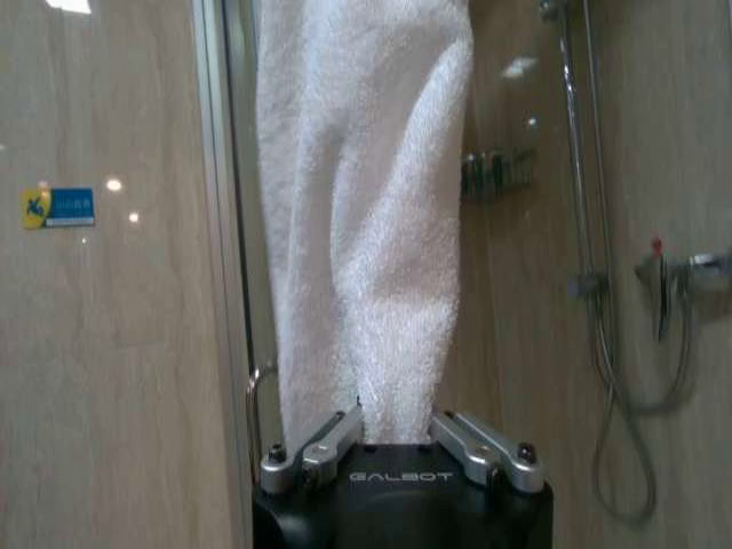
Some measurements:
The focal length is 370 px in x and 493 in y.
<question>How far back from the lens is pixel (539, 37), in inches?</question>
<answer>About 40.3in.</answer>
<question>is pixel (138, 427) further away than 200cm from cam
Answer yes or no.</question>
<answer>No.</answer>
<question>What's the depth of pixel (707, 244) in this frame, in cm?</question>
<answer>About 73.2cm.</answer>
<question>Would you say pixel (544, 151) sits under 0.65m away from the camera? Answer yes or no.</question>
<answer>No.</answer>
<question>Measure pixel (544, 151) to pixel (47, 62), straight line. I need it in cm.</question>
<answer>About 120.9cm.</answer>
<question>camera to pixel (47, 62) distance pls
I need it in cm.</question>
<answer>About 80.0cm.</answer>
